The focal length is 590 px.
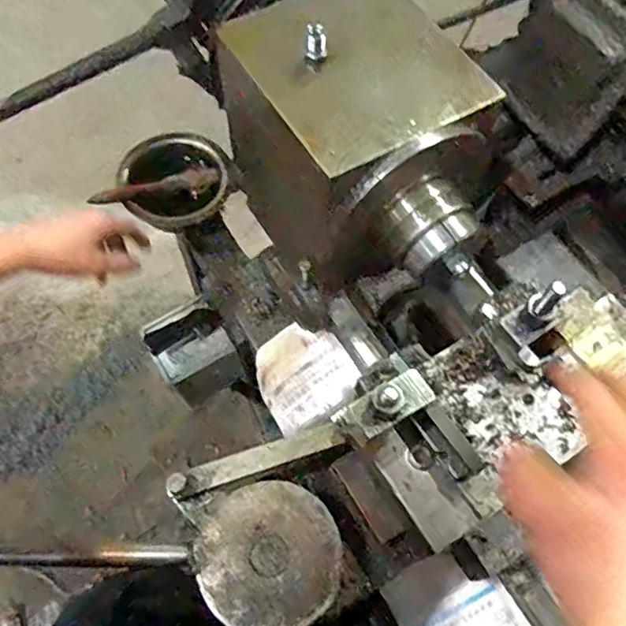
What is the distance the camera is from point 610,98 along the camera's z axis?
547 mm

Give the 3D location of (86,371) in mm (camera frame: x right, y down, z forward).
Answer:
(-535, 139, 1383)

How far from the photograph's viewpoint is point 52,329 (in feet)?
4.613

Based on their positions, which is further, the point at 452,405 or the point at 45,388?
the point at 45,388

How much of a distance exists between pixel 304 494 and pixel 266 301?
0.313 metres

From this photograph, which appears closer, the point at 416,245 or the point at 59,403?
the point at 416,245

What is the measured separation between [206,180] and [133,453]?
0.851 meters

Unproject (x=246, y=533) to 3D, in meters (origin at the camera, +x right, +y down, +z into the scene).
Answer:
(-0.047, 0.155, 0.412)

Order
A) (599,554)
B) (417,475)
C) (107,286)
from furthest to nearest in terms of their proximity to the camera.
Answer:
(107,286)
(417,475)
(599,554)

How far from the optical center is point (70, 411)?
4.473 feet

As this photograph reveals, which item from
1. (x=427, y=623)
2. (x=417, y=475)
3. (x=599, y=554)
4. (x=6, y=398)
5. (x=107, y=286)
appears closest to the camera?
(x=599, y=554)

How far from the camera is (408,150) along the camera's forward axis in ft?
1.351

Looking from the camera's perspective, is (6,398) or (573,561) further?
(6,398)

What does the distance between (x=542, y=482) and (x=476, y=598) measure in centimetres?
30.9

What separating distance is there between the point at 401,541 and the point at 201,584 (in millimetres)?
143

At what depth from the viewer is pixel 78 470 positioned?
1.332 m

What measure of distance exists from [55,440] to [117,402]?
6.17 inches

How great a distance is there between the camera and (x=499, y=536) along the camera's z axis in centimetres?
43.8

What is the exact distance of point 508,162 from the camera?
2.185 feet

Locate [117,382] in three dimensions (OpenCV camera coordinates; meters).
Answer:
(-0.465, 0.166, 1.395)

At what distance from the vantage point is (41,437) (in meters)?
1.337

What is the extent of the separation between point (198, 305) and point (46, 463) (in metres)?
0.837

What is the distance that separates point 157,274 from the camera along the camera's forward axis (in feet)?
4.857
